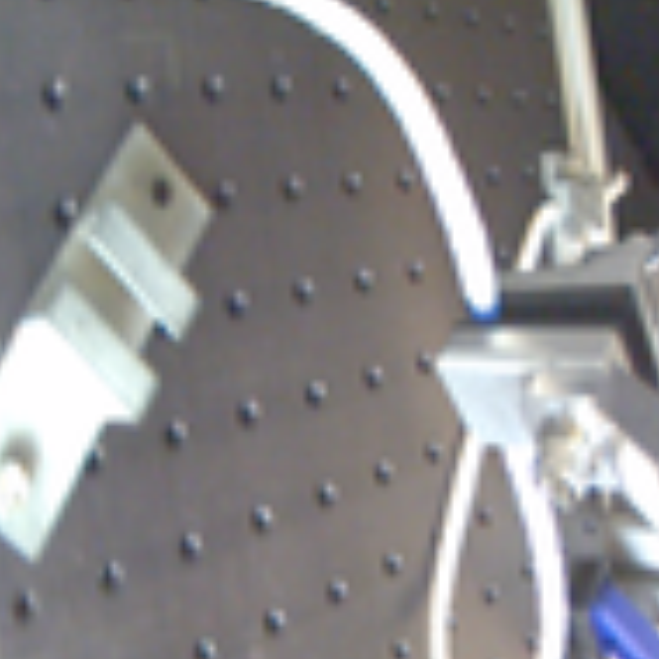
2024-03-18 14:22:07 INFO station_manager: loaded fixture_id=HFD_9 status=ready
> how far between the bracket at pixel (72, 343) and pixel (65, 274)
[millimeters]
32
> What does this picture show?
It shows a dark surface with rows of small holes, a pale metal bracket at the left, and white cables running by silver and black hardware at the right.
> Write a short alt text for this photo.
A blurry view of a dark board dotted with holes, with a stepped metal bracket on the left and white cables on the right.
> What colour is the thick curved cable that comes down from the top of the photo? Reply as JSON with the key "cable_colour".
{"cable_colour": "white"}
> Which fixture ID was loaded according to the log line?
The loaded fixture ID was HFD_9.
